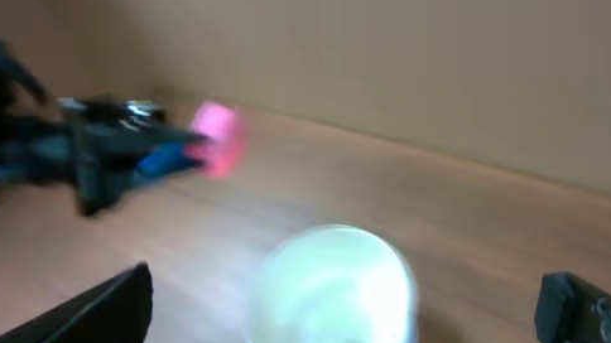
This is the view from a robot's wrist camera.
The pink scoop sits 322 mm from the gripper's fingertips.
